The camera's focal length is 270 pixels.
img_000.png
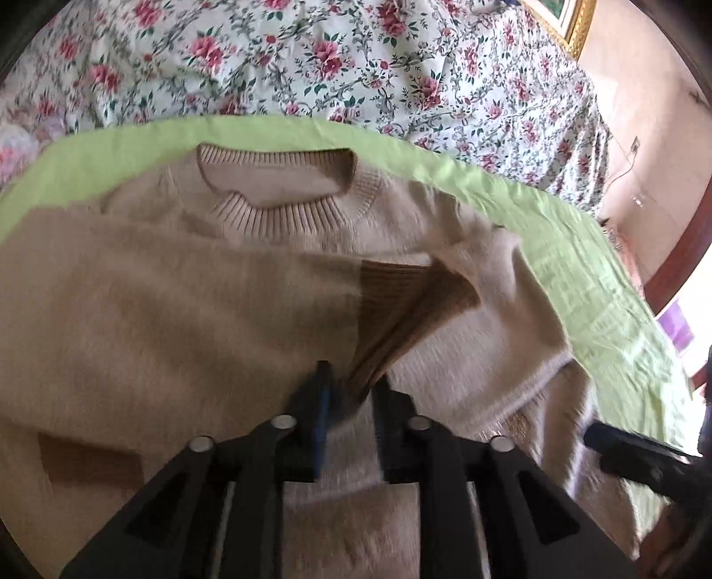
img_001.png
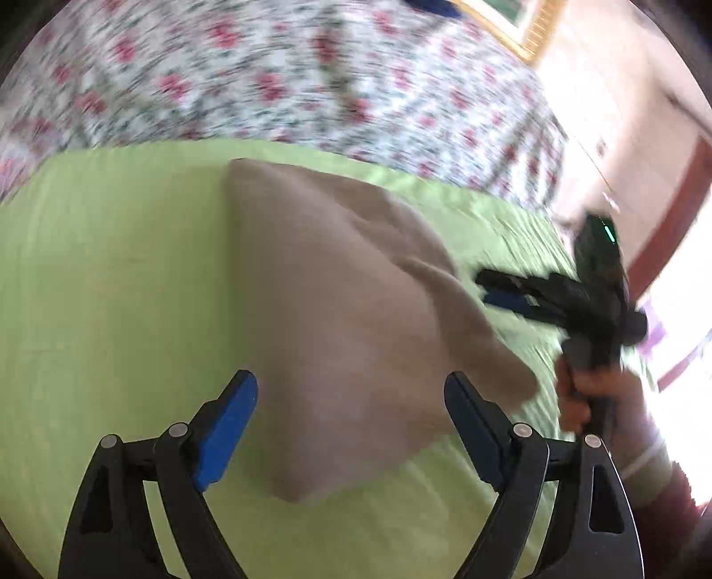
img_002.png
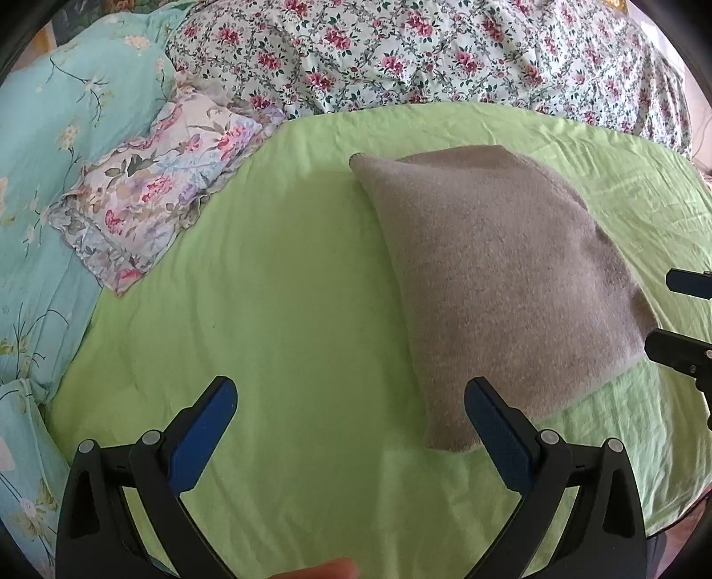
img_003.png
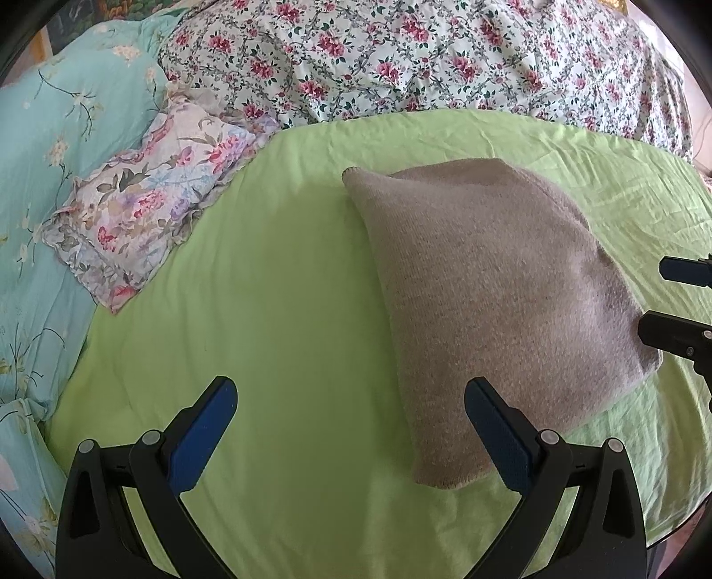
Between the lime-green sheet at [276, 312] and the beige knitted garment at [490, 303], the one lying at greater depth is the lime-green sheet.
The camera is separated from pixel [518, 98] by 0.356m.
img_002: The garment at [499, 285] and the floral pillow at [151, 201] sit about 0.462m from each other.
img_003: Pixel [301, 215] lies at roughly 0.328m from the camera.
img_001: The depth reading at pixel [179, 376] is 0.162m.
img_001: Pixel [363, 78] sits 0.310m from the camera.
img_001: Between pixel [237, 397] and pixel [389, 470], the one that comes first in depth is pixel [237, 397].
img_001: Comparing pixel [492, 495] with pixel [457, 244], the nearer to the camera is pixel [492, 495].
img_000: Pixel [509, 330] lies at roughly 0.212m from the camera.
